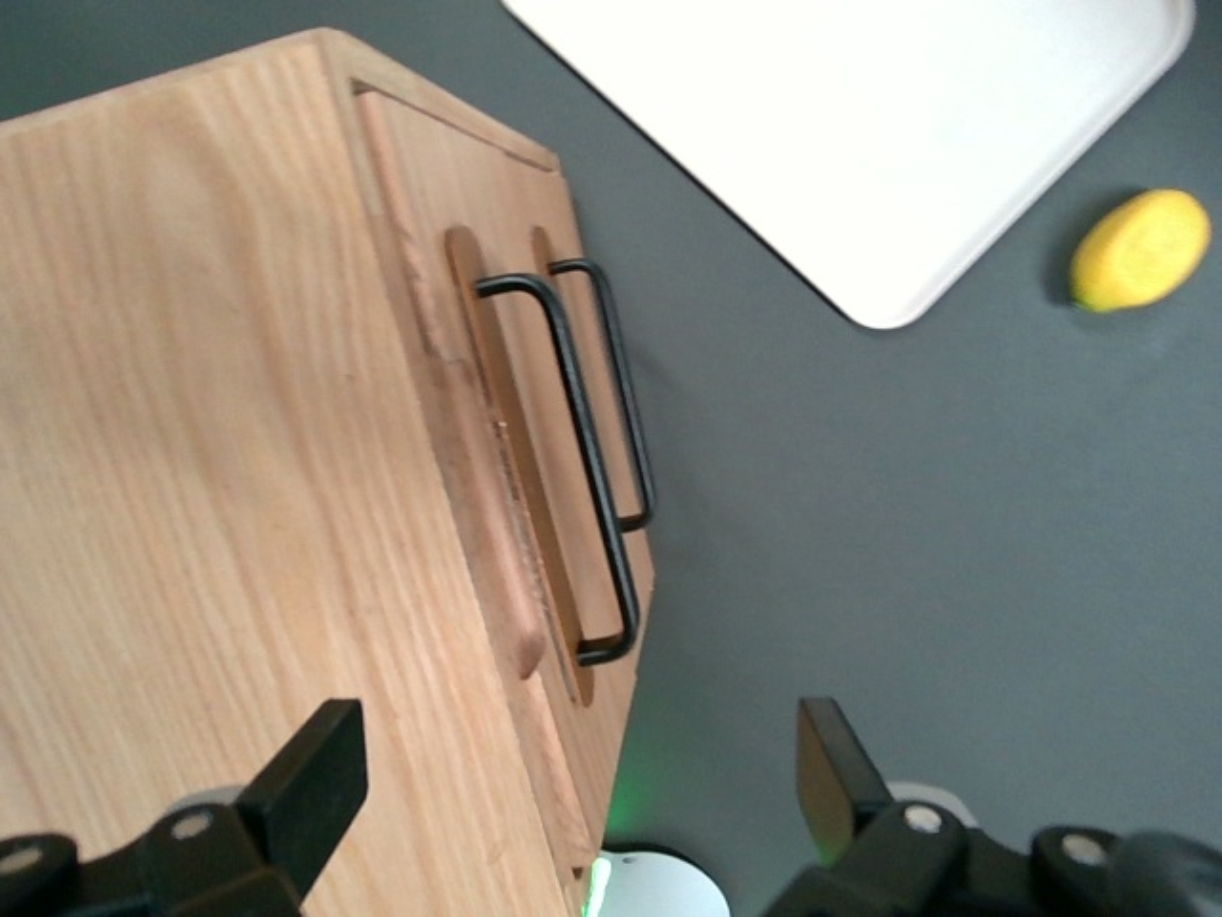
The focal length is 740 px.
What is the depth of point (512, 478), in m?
0.288
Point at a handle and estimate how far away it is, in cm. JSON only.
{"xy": [600, 650], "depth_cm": 31.5}
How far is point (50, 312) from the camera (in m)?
0.250
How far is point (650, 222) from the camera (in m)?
0.531
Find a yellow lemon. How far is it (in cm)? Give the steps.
Position in the image: (1148, 247)
Edges: (1111, 212), (1166, 295)
Size in pixels = sqrt((1166 - 1111)^2 + (295 - 212)^2) = 100 px
Actual size ≈ 6.2 cm
Distance = focal length * actual size / size in pixels = 740 * 6.2 / 100 = 45.9 cm
